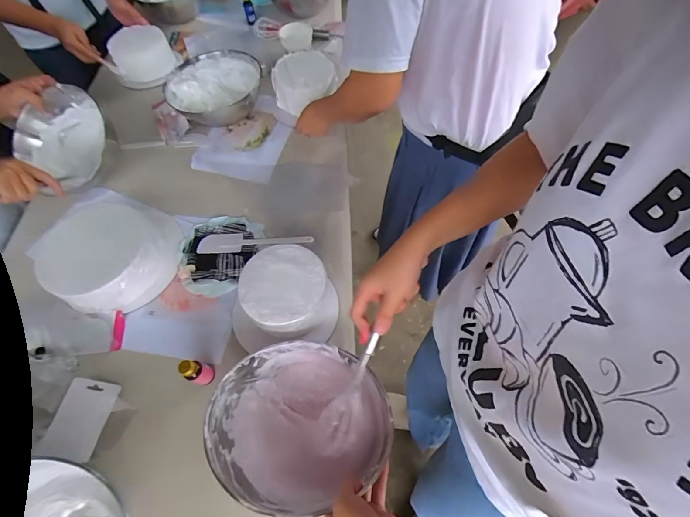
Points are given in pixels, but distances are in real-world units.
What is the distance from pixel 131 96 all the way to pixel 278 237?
28.77 inches

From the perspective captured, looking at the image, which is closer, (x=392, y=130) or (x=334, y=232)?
(x=334, y=232)

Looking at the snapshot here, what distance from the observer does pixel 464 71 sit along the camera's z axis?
0.52 m

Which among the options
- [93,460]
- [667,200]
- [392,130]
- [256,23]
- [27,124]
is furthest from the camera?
[392,130]

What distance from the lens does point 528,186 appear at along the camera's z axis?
379mm

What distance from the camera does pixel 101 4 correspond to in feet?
3.40

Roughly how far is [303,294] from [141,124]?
0.95 meters

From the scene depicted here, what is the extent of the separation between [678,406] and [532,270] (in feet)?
0.36

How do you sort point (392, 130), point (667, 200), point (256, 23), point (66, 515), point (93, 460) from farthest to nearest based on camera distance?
point (392, 130) > point (256, 23) > point (93, 460) > point (66, 515) > point (667, 200)

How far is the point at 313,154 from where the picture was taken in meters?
0.83

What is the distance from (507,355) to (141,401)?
56.6 centimetres

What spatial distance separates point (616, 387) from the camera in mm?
196

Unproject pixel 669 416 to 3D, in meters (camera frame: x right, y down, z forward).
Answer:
(0.161, 0.078, 0.168)

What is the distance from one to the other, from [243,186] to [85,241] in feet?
1.05

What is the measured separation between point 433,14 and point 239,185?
49.4 centimetres

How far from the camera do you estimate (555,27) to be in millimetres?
571

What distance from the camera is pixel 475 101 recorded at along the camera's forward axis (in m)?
0.54

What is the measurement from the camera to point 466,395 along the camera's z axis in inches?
15.41

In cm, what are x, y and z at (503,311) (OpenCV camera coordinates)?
(14.4, 4.8, 30.8)

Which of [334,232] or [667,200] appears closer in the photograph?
[667,200]

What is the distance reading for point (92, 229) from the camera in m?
0.67

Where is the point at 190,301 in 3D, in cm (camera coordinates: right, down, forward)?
(-29.7, 8.3, 65.1)
